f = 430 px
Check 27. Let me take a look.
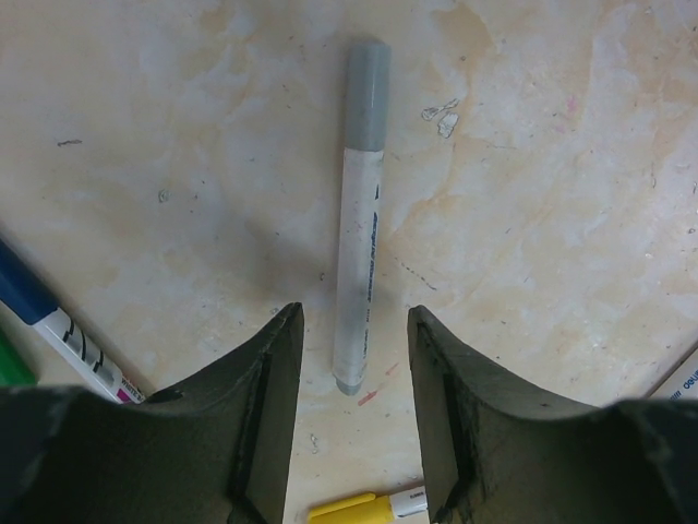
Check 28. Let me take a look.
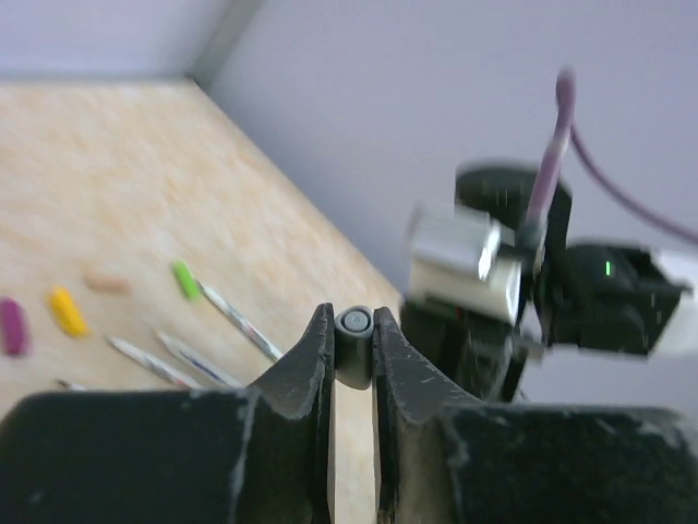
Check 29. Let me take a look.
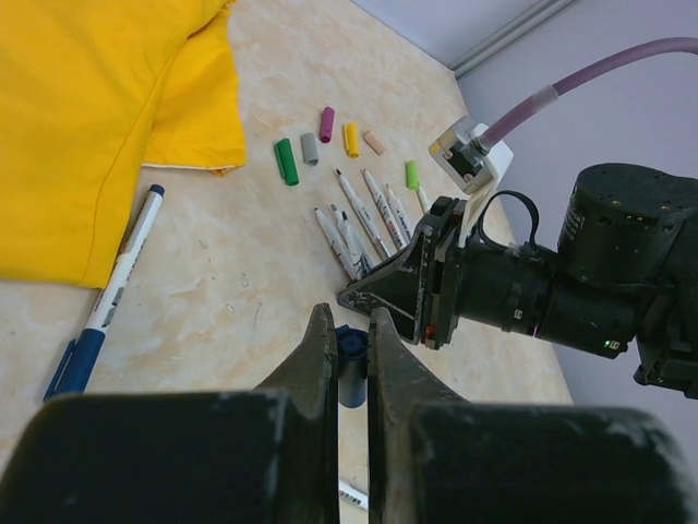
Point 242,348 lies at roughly 285mm from the camera.
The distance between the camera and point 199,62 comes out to 314mm.
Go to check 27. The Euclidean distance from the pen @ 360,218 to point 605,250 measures 99mm.
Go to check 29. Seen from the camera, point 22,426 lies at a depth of 189mm.
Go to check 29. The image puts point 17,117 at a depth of 193mm.
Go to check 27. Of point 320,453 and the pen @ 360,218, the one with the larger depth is point 320,453.
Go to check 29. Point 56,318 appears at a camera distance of 212mm.
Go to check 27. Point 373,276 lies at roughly 153mm from the camera.
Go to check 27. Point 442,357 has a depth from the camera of 96mm.
